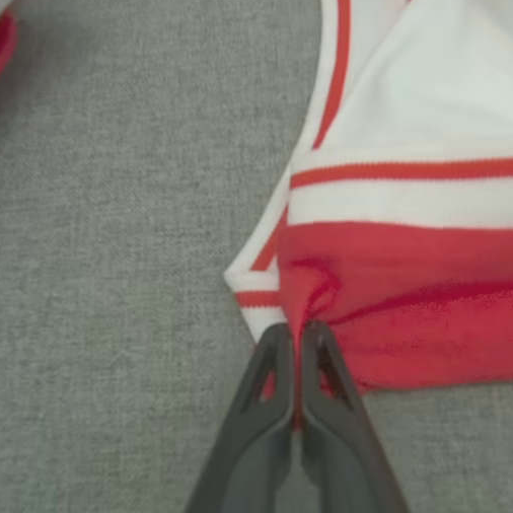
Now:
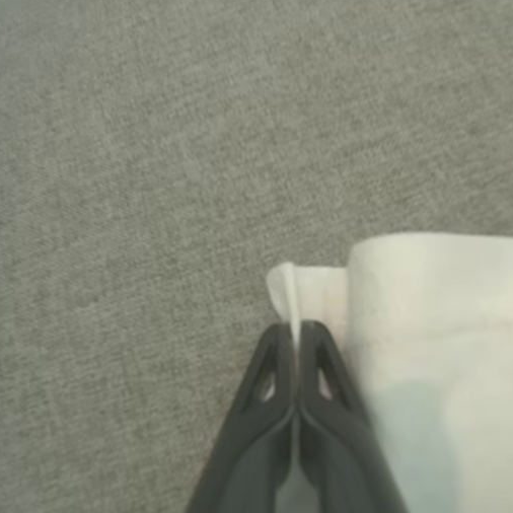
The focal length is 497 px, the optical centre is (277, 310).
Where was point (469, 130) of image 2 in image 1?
out of view
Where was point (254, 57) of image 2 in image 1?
out of view
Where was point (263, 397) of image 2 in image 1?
on the gripper
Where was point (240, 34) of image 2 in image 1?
out of view
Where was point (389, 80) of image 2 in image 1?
out of view
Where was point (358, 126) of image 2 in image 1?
out of view
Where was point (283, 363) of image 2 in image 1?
on the gripper
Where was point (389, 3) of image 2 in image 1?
out of view
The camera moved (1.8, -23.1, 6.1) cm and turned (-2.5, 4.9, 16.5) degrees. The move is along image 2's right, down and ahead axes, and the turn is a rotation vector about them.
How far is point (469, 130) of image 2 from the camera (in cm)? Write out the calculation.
Same point in image 1: out of view, so can't triangulate
Estimated depth ≈ 10.6 cm
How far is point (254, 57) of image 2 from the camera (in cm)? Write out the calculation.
Same point in image 1: out of view, so can't triangulate
Estimated depth ≈ 12.3 cm
